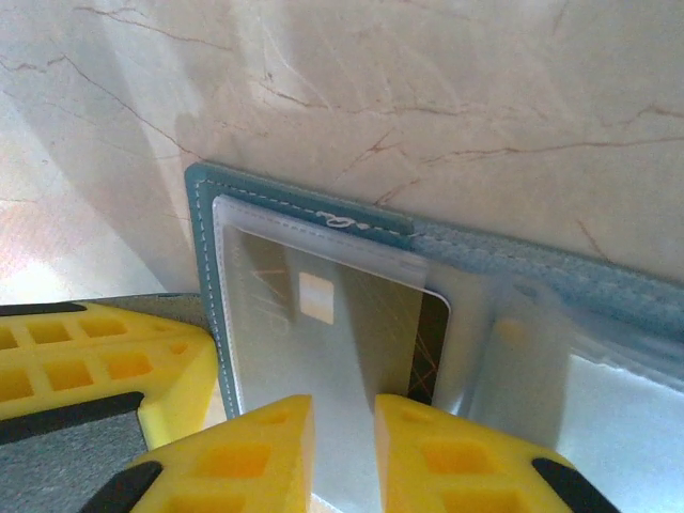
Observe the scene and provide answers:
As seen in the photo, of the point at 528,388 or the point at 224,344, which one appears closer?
the point at 528,388

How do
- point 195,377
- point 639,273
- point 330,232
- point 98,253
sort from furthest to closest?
point 98,253
point 195,377
point 330,232
point 639,273

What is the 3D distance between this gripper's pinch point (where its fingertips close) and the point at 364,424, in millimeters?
15

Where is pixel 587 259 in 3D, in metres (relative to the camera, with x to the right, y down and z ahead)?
(0.038, 0.000, 0.064)

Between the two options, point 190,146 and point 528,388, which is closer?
point 528,388

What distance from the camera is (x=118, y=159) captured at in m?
0.117

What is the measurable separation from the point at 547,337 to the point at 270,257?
2.30 inches

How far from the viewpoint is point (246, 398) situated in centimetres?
12.8

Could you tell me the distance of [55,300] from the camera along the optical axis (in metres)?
0.193

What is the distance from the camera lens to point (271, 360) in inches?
4.44

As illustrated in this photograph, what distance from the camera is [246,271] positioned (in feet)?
0.339

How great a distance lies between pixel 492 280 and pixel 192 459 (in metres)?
0.056

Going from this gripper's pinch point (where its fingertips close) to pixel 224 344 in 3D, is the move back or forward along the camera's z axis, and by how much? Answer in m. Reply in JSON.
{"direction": "forward", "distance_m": 0.028}

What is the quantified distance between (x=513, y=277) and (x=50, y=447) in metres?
0.087

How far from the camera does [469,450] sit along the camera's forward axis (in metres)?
0.070

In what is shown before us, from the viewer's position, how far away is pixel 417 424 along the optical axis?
7.5 centimetres

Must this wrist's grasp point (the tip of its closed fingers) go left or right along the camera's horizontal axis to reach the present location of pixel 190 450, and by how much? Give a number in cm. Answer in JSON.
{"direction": "left", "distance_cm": 2.5}

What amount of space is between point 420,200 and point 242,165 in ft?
0.137

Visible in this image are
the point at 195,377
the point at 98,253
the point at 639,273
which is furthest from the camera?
the point at 98,253

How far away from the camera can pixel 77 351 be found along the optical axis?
0.315ft

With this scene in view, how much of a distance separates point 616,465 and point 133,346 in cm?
10.6

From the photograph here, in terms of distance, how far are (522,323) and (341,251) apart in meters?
0.035

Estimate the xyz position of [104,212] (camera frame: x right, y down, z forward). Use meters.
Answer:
(-0.074, -0.015, 0.133)

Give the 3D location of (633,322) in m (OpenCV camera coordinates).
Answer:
(0.044, 0.010, 0.062)

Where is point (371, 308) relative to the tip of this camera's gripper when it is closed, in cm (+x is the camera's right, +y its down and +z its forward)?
(0.6, -2.5, -0.7)

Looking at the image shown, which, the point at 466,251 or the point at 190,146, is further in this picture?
the point at 190,146

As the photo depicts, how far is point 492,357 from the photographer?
76mm
